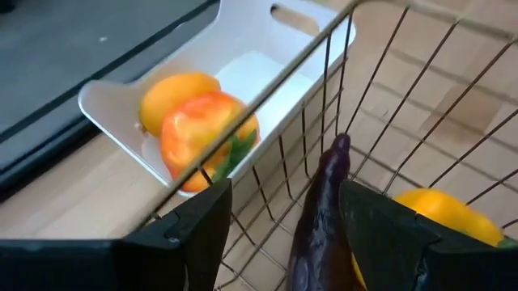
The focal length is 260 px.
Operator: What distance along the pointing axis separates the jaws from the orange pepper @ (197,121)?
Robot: The orange pepper @ (197,121): 81 mm.
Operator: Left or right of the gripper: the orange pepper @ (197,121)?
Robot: Confirmed: left.
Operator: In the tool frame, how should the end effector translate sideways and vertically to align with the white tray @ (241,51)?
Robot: It's 35 mm to the left and 58 mm up.
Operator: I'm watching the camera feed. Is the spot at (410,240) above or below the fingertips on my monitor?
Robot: In the photo, the spot at (410,240) is below the fingertips.
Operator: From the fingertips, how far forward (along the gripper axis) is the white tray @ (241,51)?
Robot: 242 mm in the pointing direction.
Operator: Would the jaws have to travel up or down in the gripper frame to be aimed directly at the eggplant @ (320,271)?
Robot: To aim directly at the eggplant @ (320,271), the end effector must shift, in its own frame, down.
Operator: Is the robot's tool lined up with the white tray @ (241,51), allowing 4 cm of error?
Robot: no
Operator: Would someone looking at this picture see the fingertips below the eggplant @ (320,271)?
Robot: No.
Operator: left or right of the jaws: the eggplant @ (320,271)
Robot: Right!
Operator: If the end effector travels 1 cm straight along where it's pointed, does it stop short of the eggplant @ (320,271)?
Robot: yes
